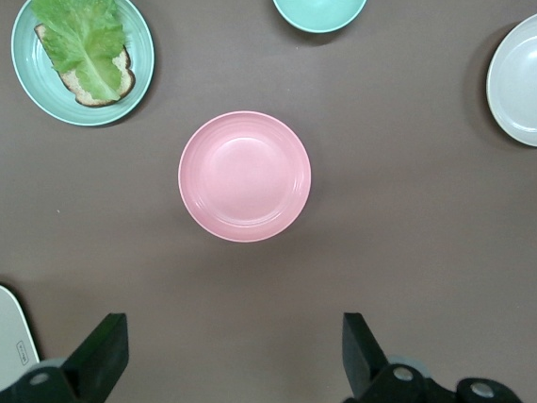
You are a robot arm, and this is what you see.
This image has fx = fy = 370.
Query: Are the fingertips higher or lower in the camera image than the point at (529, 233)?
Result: lower
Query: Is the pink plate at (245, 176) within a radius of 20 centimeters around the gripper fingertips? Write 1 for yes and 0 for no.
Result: 0
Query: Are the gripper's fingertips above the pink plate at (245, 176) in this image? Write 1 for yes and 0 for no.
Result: 0
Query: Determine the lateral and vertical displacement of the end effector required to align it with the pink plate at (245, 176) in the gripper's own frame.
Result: 1.2 centimeters left; 3.8 centimeters up
